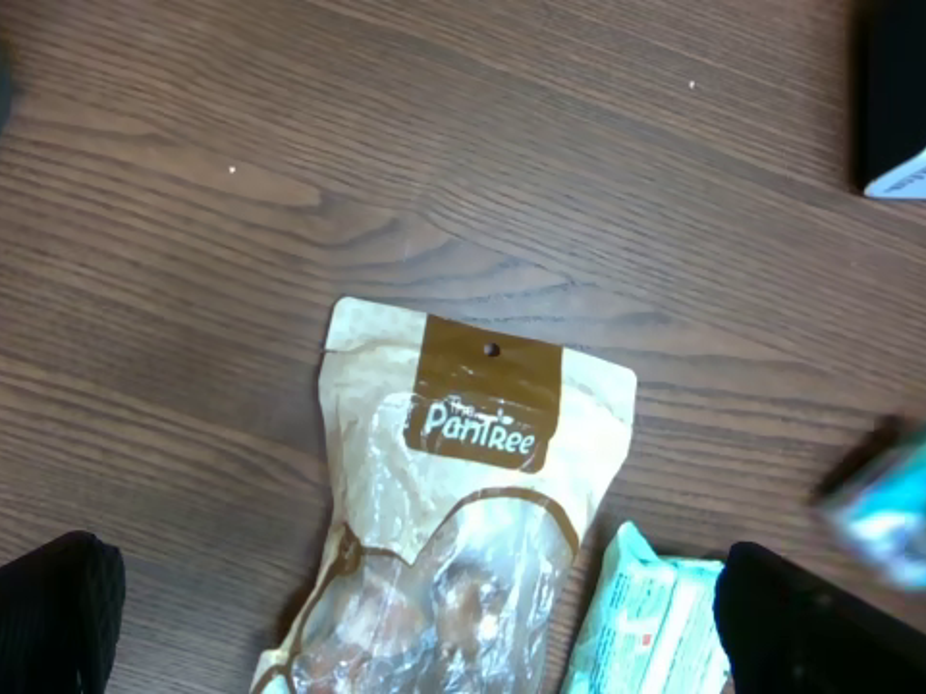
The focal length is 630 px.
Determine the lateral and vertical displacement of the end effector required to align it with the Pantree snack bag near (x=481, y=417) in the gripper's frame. 1.2in to the right, then 3.1in down.
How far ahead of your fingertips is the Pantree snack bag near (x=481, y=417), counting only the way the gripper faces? Around 6.7in.
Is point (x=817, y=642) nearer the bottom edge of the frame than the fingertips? Yes.
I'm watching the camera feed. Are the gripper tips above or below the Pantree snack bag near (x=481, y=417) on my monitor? Below.
